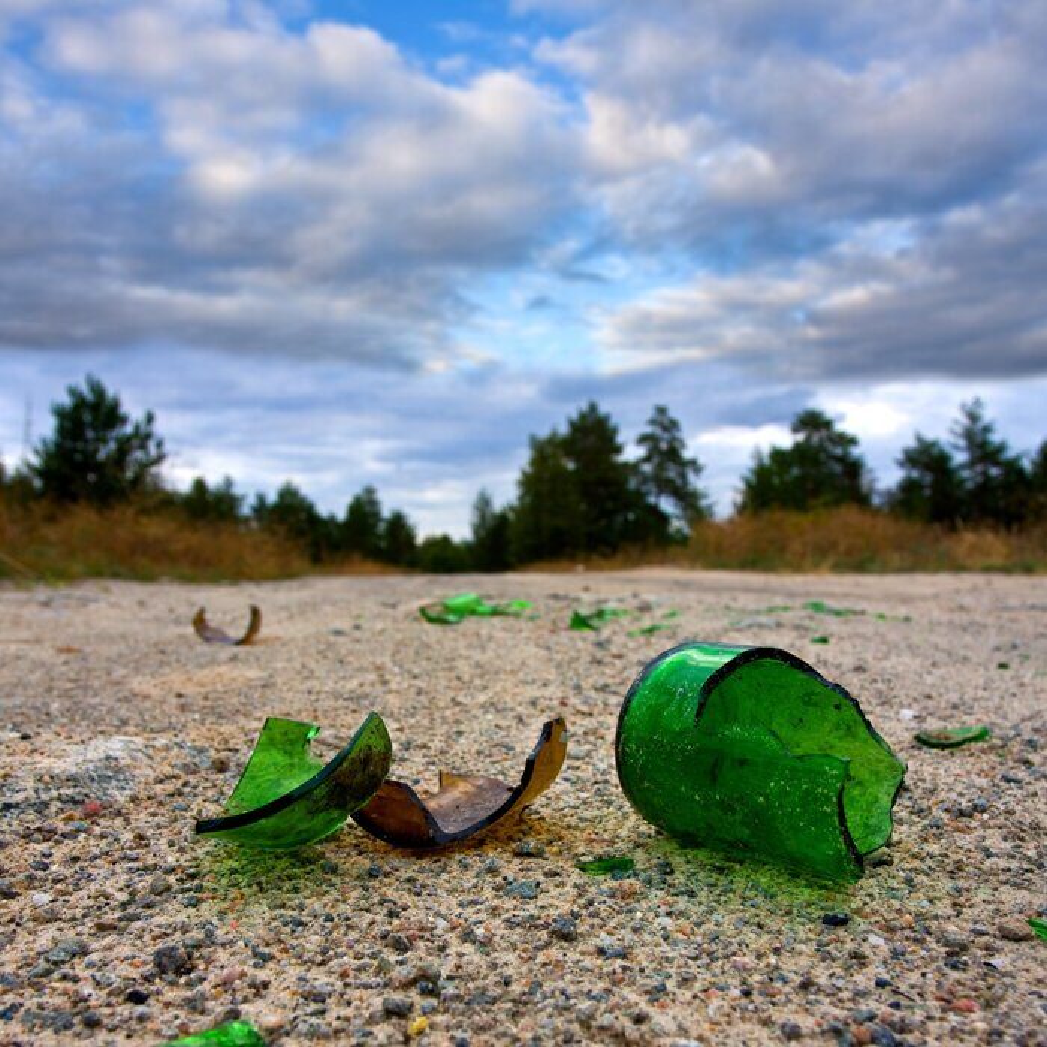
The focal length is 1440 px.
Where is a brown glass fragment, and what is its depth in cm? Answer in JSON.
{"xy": [461, 799], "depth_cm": 43.3}
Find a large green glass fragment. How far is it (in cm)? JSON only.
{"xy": [756, 760], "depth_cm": 37.4}
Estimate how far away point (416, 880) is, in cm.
38.4
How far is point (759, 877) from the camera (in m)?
0.380
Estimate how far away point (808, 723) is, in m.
0.401
